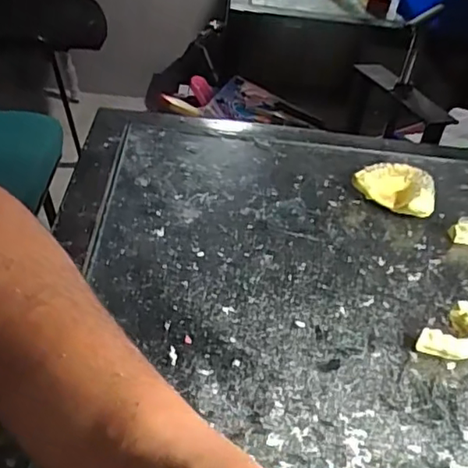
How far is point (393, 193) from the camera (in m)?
0.476
